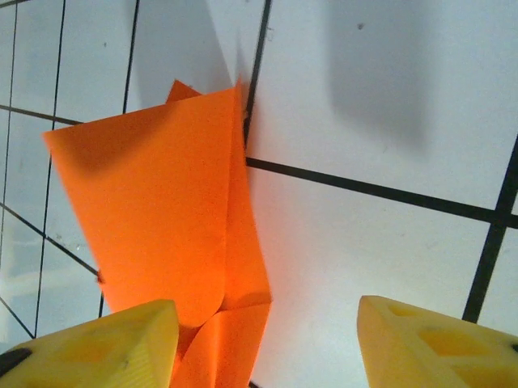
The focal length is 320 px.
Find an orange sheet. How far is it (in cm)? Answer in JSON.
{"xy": [154, 177], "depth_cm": 12.3}
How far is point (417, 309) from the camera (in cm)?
7.8
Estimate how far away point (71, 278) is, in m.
0.25
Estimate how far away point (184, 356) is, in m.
0.15
